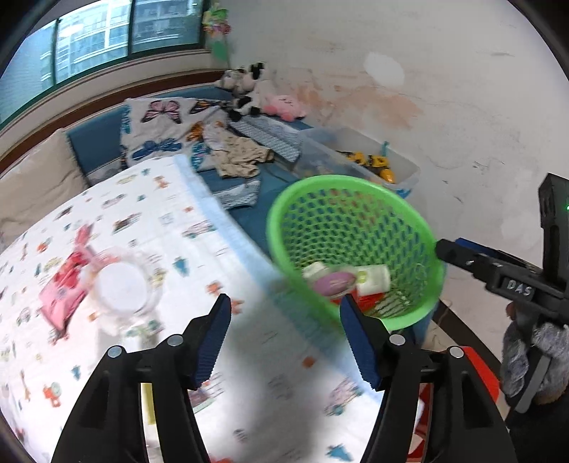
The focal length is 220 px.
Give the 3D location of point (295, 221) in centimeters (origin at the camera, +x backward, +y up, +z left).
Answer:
(-37.4, 3.6, -2.0)

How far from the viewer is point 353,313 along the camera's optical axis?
94 mm

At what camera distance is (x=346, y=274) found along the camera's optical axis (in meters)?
0.36

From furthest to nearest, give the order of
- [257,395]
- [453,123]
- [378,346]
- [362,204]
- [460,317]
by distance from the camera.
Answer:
[460,317], [453,123], [362,204], [257,395], [378,346]

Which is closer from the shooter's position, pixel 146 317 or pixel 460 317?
pixel 146 317

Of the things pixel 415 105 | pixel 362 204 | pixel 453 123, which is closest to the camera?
pixel 362 204

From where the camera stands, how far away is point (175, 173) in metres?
0.40

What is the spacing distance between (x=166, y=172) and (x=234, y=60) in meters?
1.37

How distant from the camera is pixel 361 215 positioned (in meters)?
0.41

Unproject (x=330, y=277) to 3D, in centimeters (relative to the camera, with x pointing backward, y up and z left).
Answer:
(-36.7, -6.0, -7.9)

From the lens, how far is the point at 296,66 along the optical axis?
89.5 cm

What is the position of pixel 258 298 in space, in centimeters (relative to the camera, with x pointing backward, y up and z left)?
(-24.8, -6.5, 3.0)

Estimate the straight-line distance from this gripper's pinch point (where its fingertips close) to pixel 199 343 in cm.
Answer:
6.7

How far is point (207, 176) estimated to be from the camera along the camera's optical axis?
92.3 centimetres

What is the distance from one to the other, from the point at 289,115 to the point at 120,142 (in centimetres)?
88.4

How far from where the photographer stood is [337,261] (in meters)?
0.51

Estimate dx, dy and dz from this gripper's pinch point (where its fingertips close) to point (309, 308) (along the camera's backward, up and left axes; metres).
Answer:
(-0.114, -0.042, -0.030)

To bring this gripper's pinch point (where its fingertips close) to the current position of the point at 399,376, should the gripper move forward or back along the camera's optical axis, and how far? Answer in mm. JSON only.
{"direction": "back", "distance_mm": 77}

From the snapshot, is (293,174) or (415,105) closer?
(415,105)

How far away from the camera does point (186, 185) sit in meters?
0.38

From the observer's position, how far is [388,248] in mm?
395

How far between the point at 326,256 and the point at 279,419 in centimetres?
38.6

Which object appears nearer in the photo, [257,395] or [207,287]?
[257,395]

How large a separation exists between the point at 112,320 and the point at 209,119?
3.604 ft

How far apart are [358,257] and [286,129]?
0.76 m

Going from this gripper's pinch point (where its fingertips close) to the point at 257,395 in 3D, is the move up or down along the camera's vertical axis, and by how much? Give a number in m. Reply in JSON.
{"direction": "down", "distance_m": 0.114}

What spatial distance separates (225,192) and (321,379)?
2.582 ft
